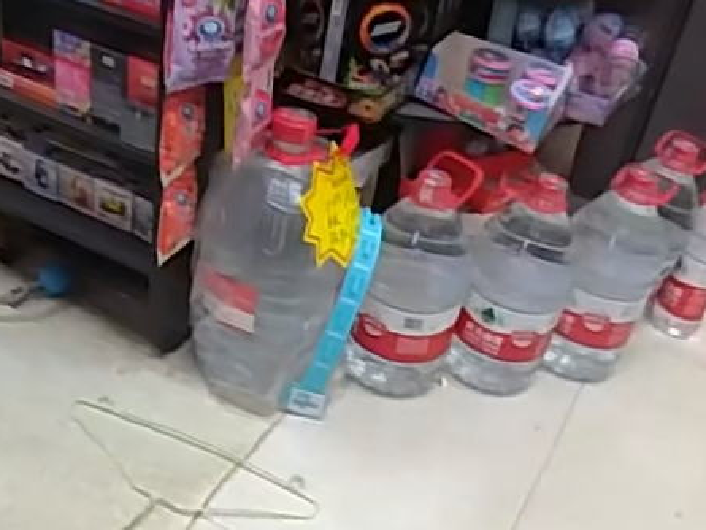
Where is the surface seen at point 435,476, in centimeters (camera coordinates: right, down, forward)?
(12.1, 31.3, 133.6)

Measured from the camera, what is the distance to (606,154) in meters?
1.634

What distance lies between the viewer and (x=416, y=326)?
138.3cm

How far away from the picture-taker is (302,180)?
1.260 metres

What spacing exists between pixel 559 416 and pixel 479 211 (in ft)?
1.183

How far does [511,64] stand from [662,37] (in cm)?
32.8

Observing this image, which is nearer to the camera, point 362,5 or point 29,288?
point 362,5

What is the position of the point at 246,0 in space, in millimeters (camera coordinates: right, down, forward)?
(-131, -327, 1110)

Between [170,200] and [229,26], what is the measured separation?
0.269m

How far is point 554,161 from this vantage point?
5.416 ft

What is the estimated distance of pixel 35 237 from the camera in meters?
1.616

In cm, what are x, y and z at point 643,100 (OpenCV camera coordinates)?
(50.3, -28.5, 158.7)

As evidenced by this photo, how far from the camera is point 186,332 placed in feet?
4.755

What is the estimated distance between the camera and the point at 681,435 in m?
1.482

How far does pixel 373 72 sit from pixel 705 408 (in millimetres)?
800

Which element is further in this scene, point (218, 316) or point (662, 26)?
point (662, 26)

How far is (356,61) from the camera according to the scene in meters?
1.322

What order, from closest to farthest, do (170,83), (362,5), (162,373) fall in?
1. (170,83)
2. (362,5)
3. (162,373)

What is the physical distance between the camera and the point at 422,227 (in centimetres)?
132.8

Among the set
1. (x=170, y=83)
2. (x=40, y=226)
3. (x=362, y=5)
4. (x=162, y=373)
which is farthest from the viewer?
(x=40, y=226)

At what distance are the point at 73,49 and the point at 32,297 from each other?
50.0cm

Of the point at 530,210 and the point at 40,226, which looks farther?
the point at 40,226

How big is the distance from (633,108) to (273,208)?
720 millimetres
